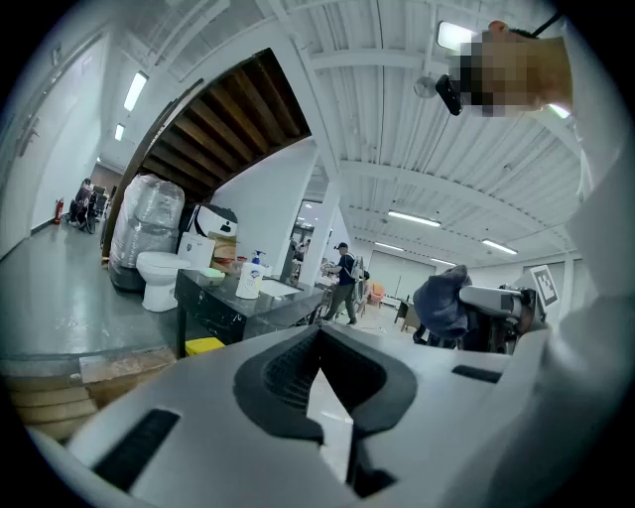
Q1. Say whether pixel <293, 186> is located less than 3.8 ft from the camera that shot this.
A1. No

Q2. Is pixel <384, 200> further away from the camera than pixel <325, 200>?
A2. Yes

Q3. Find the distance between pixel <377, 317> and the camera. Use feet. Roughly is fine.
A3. About 14 ft

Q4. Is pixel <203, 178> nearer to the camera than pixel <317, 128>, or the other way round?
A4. Pixel <317, 128>

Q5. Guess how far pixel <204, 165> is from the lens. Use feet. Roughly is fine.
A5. About 6 ft

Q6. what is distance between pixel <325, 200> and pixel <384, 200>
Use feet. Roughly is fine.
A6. About 5 ft

